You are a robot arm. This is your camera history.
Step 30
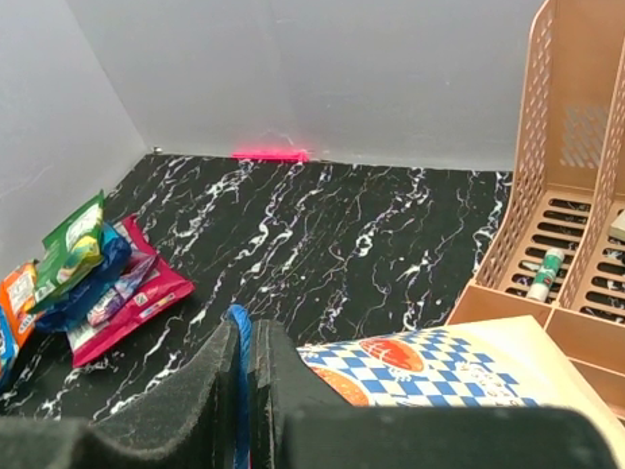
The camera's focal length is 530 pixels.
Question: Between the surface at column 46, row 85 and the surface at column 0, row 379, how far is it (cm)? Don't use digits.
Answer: Fifty-two centimetres

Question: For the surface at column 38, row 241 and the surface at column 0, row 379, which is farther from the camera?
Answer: The surface at column 38, row 241

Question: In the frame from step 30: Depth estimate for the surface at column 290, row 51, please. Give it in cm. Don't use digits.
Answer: Eighty-four centimetres

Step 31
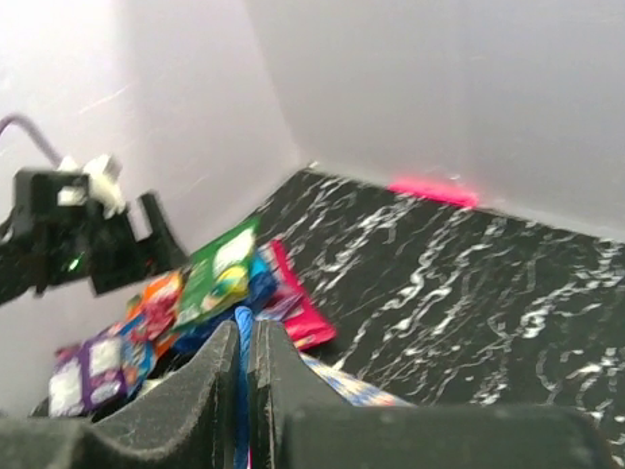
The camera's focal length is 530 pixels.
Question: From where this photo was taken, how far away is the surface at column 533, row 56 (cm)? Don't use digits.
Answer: Sixty-nine centimetres

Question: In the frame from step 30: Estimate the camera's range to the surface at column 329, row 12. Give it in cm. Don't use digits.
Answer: Seventy-seven centimetres

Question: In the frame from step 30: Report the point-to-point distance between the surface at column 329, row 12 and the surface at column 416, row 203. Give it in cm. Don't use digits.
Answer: Twenty-nine centimetres

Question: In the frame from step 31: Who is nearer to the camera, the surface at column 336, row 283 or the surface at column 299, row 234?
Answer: The surface at column 336, row 283

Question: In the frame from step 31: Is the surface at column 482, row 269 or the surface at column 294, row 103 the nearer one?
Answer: The surface at column 482, row 269

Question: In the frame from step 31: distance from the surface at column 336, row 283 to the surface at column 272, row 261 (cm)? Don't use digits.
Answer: Eleven centimetres

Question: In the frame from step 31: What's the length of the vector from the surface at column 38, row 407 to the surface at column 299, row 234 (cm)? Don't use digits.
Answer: Fifty-two centimetres

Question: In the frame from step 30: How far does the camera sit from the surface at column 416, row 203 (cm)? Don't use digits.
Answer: Seventy-nine centimetres

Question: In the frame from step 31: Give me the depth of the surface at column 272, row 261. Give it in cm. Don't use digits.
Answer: Eighty centimetres

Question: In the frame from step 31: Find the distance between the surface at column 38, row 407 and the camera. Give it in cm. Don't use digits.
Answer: Eighty-one centimetres

